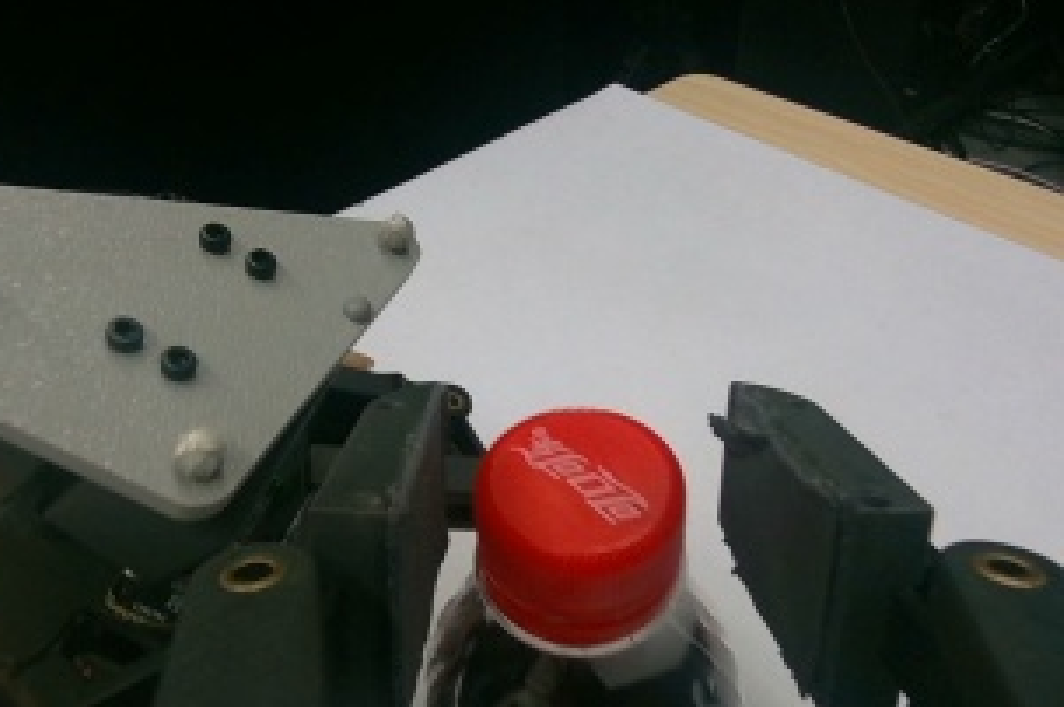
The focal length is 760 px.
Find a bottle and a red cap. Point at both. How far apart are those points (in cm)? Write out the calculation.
Bottle: pixel (579, 670), depth ≈ 12.1 cm
Red cap: pixel (579, 484), depth ≈ 10.5 cm
Difference across the image ≈ 3.1 cm
Depth difference = 12.1 − 10.5 = 1.6 cm
Total distance = √(difference across the image² + depth difference²) = √(3.1² + 1.6²) = 3.5 cm
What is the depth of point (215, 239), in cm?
10.2
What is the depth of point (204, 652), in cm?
5.7
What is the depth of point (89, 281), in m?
0.093
